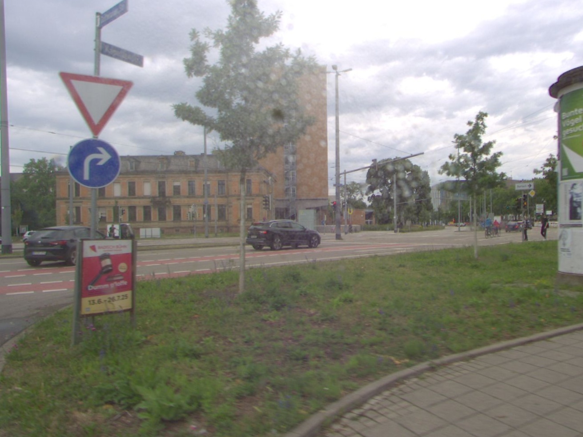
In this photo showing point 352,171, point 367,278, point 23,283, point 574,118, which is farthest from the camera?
point 352,171

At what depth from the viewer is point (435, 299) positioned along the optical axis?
292 inches

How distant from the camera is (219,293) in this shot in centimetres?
816

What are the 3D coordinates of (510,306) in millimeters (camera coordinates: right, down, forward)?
(3462, 1342, 6626)

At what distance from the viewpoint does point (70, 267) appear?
52.6 ft

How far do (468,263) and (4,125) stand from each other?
22.0 meters

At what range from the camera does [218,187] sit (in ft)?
257

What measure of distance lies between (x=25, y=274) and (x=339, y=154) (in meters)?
26.5

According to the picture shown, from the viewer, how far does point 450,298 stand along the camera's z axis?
298 inches

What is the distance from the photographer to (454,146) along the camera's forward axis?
15.1 meters

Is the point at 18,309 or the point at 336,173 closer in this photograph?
the point at 18,309

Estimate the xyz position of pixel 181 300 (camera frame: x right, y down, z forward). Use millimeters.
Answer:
(-1890, 1365, 7740)

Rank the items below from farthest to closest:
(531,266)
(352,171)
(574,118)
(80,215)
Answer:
(80,215) > (352,171) > (531,266) > (574,118)

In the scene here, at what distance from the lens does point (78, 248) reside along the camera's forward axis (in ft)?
57.0

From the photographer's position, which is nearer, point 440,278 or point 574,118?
point 574,118

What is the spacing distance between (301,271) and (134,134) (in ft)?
23.4

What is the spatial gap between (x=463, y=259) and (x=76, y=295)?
11372 mm

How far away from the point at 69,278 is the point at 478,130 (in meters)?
13.5

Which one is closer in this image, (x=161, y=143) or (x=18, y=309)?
(x=161, y=143)

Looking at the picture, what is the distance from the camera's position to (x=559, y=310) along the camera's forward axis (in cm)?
611

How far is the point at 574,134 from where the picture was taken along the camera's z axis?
318 inches

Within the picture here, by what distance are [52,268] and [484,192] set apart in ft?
50.3

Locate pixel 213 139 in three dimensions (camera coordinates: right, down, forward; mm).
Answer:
(-1408, -1385, 8172)
